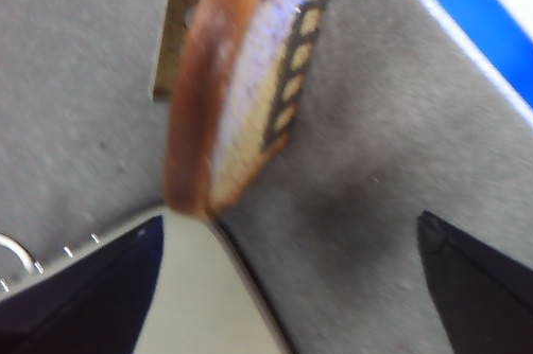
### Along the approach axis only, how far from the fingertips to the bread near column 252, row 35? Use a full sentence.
In the pointing direction, the distance still to close between the jaws and the bread near column 252, row 35 is 6.6 centimeters.

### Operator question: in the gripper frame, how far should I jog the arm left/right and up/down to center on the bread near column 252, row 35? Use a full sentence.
Aligning the claw with the bread near column 252, row 35 in the tool frame takes 1.5 centimeters to the left and 4.3 centimeters up.

